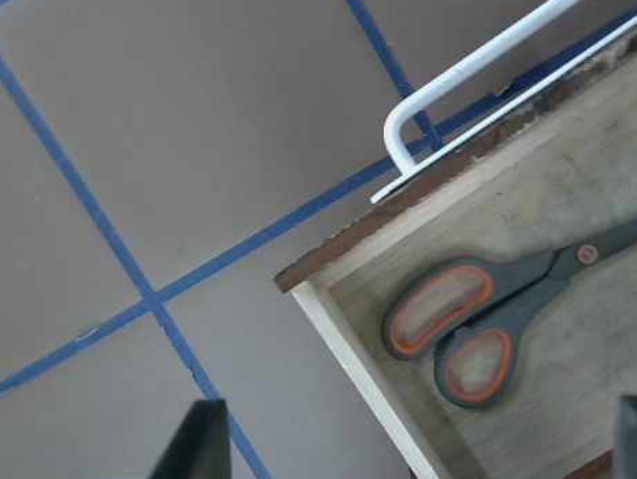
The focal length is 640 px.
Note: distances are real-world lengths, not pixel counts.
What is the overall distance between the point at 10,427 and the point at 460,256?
36.8 cm

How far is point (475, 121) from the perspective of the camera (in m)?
0.458

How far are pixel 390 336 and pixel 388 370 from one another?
2.2 centimetres

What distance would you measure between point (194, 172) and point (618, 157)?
28.5cm

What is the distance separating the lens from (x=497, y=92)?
0.454m

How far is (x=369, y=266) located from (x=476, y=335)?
2.72 inches

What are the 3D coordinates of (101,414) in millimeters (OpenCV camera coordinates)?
(-162, 131, 495)

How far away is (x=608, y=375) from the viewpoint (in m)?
0.342

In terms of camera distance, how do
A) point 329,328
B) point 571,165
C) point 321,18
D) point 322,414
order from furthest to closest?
1. point 322,414
2. point 321,18
3. point 571,165
4. point 329,328

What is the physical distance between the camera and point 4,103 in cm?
47.5

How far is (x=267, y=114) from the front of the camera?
1.525 feet

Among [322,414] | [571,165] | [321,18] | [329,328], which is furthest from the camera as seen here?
[322,414]

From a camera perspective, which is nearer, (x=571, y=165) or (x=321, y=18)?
(x=571, y=165)

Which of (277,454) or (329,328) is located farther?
(277,454)

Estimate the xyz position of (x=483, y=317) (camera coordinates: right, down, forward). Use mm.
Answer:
(90, 42, 343)

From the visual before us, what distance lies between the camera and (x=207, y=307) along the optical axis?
48.2cm

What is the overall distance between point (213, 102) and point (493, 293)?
24.6 centimetres

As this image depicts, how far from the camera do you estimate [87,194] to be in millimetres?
478

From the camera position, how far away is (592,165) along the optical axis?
1.112 ft

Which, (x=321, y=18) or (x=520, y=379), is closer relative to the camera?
(x=520, y=379)

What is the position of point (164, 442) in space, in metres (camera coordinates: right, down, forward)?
(-0.115, 0.153, 0.495)

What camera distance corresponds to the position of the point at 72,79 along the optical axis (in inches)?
18.51

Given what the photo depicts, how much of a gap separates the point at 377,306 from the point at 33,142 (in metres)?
0.285
